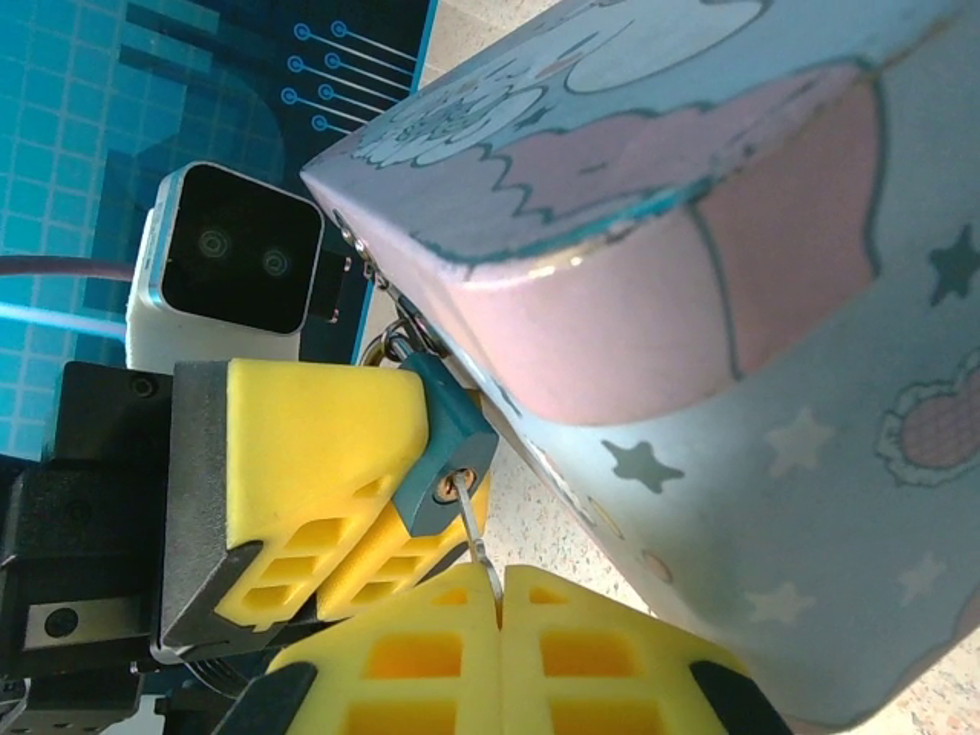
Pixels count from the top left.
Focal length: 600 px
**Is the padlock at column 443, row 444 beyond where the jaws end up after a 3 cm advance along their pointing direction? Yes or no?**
no

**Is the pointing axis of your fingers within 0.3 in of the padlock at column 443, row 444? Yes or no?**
no

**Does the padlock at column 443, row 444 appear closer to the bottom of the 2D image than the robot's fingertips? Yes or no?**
no

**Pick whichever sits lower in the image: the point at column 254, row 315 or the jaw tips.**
the jaw tips

